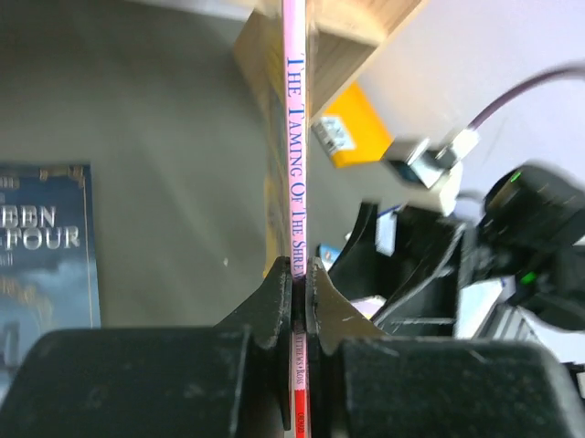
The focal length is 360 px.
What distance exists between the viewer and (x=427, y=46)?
707 millimetres

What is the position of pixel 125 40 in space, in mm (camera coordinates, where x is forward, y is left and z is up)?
(457, 222, 232)

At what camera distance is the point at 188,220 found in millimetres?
389

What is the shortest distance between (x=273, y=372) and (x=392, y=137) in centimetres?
81.6

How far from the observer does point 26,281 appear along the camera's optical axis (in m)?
0.259

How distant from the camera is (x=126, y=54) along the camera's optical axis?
44.7cm

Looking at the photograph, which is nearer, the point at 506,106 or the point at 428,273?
the point at 428,273

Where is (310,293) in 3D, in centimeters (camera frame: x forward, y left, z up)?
(10.2, -0.4, -2.1)

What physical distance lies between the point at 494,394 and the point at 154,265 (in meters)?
0.350

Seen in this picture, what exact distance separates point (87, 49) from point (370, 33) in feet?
1.071

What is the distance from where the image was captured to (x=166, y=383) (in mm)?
31

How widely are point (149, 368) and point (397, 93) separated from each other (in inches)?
32.58

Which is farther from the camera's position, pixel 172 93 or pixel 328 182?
pixel 328 182

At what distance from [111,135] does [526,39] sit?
0.675m

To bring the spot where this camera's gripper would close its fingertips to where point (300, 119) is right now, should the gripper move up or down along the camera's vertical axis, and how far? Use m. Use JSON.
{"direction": "up", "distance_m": 0.045}

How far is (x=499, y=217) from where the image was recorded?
0.937 feet

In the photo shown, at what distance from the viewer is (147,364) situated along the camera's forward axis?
0.104 feet

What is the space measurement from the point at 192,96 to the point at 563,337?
2.708 ft

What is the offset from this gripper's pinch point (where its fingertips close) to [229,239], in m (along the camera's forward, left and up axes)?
(0.260, 0.078, -0.004)

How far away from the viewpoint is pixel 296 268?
118 mm

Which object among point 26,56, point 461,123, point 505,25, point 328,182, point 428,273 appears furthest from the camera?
point 461,123

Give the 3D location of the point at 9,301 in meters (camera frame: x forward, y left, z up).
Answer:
(0.248, 0.202, -0.058)

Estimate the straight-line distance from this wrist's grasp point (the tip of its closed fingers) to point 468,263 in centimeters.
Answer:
16.8

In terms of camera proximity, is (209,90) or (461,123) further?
(461,123)

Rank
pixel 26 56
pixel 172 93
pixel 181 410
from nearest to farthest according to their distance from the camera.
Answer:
pixel 181 410 → pixel 26 56 → pixel 172 93

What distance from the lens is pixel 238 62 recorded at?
57.9cm

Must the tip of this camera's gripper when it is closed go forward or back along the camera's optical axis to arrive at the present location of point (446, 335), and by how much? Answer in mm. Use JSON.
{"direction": "back", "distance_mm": 116}
